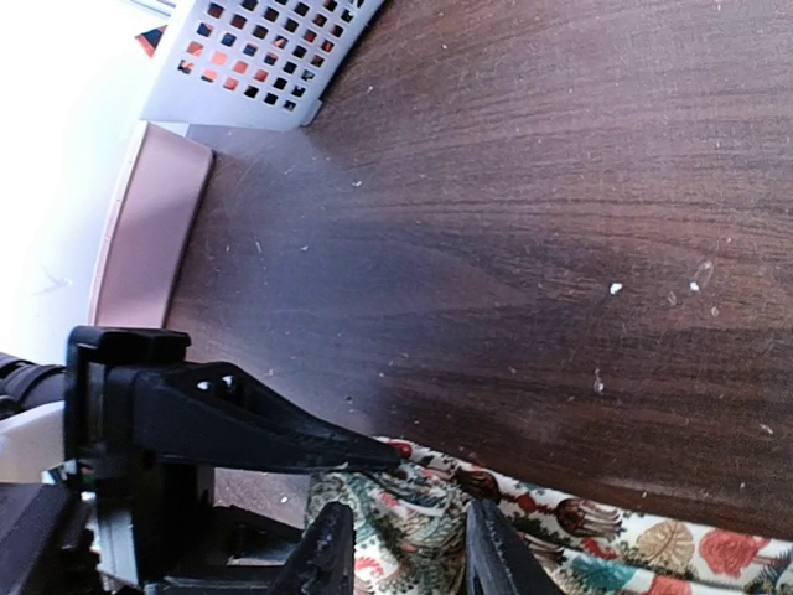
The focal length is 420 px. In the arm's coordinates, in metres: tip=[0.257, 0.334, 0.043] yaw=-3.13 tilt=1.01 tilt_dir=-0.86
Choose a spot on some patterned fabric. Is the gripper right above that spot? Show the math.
Patterned fabric: pixel (596, 548)
Going straight down, the gripper lands at: (458, 508)
Gap right in the image ≈ 0.035 m
Gap up in the image ≈ -0.012 m
Image right, in the arm's axes = (cos(yaw), sin(yaw)) = (cos(-3.13), sin(-3.13)) = (-1.000, -0.012)
Image up, in the arm's axes = (-sin(yaw), cos(yaw)) = (0.012, -1.000)
Move = gap right × image right + gap up × image up = 0.035 × (-1.000, -0.012) + (-0.012) × (0.012, -1.000) = (-0.035, 0.012) m
Goal = tip + move = (0.257, 0.334) + (-0.035, 0.012) = (0.222, 0.346) m
Distance to move = √((-0.035)² + 0.012²) = 0.037 m
Lined up (within 0.02 m)? 0.037 ≥ 0.02, so no
